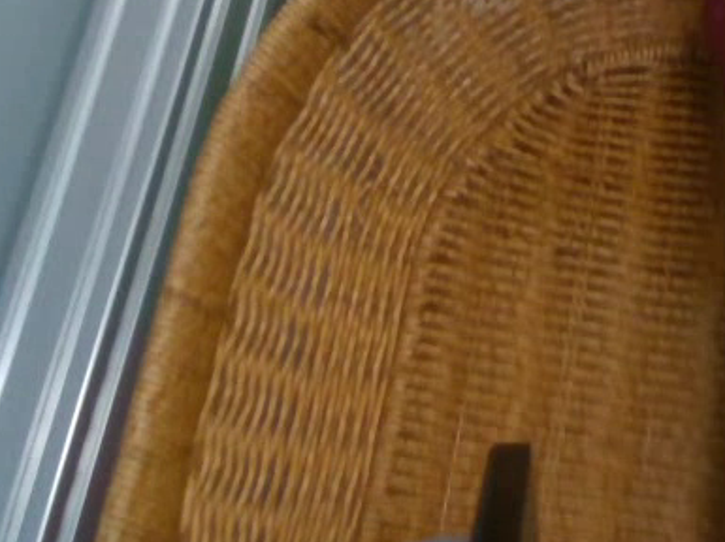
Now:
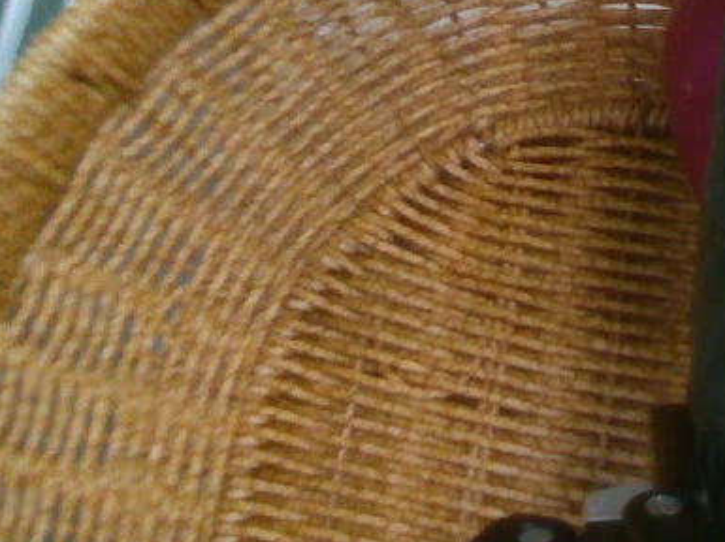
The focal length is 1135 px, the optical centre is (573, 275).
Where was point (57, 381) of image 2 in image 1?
[293, 239]
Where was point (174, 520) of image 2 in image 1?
[368, 341]
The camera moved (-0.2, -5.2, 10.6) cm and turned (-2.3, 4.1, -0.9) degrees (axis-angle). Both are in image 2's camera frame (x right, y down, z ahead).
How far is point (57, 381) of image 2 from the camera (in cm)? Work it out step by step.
Same point in image 1: (293, 239)
Lens distortion: small
Corrected for the turn = (293, 239) rotated by (2.3, -4.1, 0.9) degrees = (205, 187)
Shift in y = 187 − 381 = -194 px
Pixels from centre = 187 − 275 = -88 px
Depth = (focal length × move down − pixels from centre × move ahead) ÷ shift = (1135 × (-5.2) − (-88) × 10.6) ÷ (-194) = (-5902 − (-932.8)) ÷ (-194) = -4969.2 ÷ (-194) = 25.6 cm
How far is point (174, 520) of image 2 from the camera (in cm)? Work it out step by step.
Same point in image 1: (368, 341)
Lens distortion: small
Corrected for the turn = (368, 341) rotated by (2.3, -4.1, 0.9) degrees = (283, 292)
Shift in y = 292 − 520 = -228 px
Pixels from centre = 292 − 275 = 17 px
Depth = (focal length × move down − pixels from centre × move ahead) ÷ shift = (1135 × (-5.2) − 17 × 10.6) ÷ (-228) = (-5902 − 180.2) ÷ (-228) = -6082.2 ÷ (-228) = 26.7 cm
